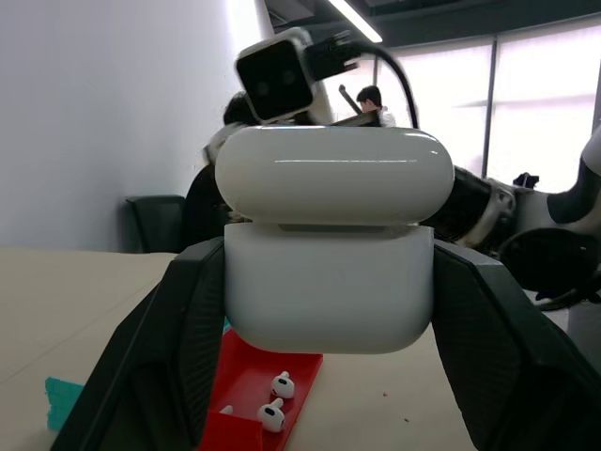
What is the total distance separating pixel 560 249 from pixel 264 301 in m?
0.256

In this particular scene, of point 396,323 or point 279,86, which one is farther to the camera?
point 279,86

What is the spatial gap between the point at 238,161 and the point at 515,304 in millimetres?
61

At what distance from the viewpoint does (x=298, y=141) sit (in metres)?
0.082

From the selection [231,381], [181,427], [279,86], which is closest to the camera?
[181,427]

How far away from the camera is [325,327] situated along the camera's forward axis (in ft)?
0.276

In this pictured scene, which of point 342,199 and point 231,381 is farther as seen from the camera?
point 231,381

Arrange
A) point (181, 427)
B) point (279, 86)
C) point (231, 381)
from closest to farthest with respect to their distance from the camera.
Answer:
1. point (181, 427)
2. point (279, 86)
3. point (231, 381)

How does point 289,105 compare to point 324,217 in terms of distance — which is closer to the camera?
point 324,217

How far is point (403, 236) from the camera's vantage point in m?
0.085

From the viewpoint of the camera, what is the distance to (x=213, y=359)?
78 mm

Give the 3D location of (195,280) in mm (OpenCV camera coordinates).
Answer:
(-21, 11, 73)

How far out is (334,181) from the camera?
79 millimetres

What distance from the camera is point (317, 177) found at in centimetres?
7.9

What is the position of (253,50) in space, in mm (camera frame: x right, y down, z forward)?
(-27, -102, 212)

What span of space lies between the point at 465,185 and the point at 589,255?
0.094 metres

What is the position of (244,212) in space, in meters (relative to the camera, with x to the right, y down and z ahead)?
(-0.013, -0.003, 0.085)

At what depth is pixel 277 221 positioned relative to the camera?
85 millimetres

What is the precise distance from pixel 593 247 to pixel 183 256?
28.2 cm

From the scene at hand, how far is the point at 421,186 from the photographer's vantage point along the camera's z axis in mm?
79

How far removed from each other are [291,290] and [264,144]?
3.4cm

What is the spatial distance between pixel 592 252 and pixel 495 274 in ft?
0.793

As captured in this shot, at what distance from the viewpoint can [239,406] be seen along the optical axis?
276 millimetres
